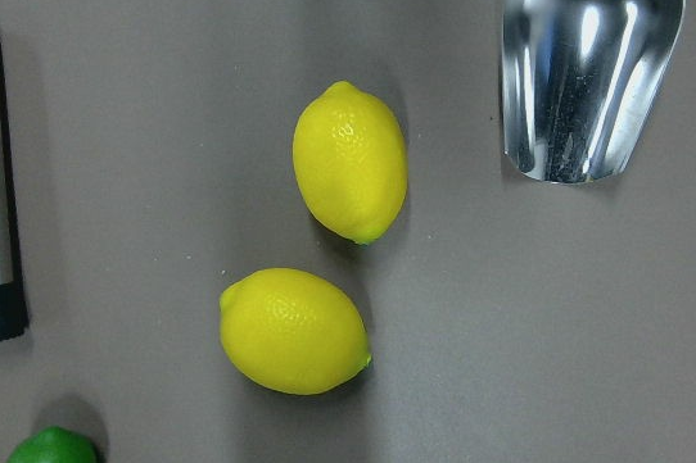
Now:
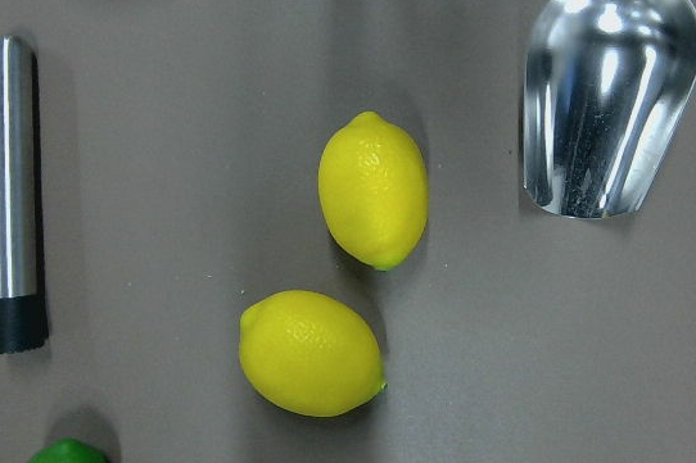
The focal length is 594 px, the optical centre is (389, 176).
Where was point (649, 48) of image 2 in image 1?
[630, 4]
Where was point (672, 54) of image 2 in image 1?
[653, 9]
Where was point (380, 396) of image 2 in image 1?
[367, 372]
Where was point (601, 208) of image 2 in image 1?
[584, 172]
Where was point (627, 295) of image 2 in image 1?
[614, 260]
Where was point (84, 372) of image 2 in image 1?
[66, 360]
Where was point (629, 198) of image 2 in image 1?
[614, 160]
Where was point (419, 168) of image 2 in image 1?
[396, 138]
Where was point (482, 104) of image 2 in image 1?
[460, 70]
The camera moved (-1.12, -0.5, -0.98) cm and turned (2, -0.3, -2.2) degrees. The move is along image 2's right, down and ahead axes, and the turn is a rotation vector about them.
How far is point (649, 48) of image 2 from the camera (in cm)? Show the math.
Match in image 1: (630, 4)
Lens distortion: small
Without the rotation = (630, 4) rotated by (-2, 0.3, 2.2) degrees = (637, 35)
Parallax in y = 35 - 48 = -13 px
Pixels from centre = 35 - 176 = -141 px
Depth = (focal length × move down - pixels from centre × move ahead) / parallax = (594 × (-0.5) - (-141) × (-0.98)) / (-13) = (-297 - 138.18) / (-13) = -435.18 / (-13) = 33.5 cm
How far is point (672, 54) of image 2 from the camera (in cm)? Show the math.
Match in image 1: (653, 9)
Lens distortion: small
Without the rotation = (653, 9) rotated by (-2, 0.3, 2.2) degrees = (660, 41)
Parallax in y = 41 - 54 = -13 px
Pixels from centre = 41 - 176 = -135 px
Depth = (focal length × move down - pixels from centre × move ahead) / parallax = (594 × (-0.5) - (-135) × (-0.98)) / (-13) = (-297 - 132.3) / (-13) = -429.3 / (-13) = 33.0 cm
